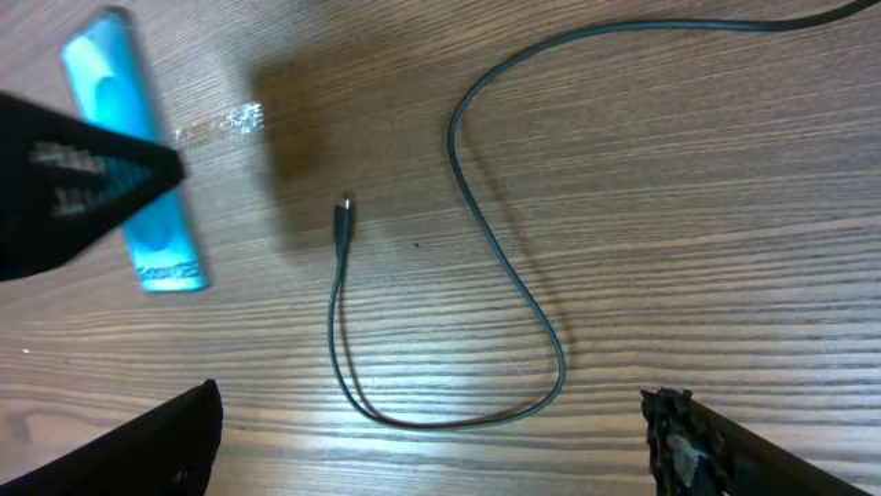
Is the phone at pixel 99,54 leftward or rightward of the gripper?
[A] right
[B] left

[B] left

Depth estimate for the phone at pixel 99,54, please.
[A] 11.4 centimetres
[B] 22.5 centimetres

[B] 22.5 centimetres

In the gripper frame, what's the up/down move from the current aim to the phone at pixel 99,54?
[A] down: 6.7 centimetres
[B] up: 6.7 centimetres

[B] up: 6.7 centimetres

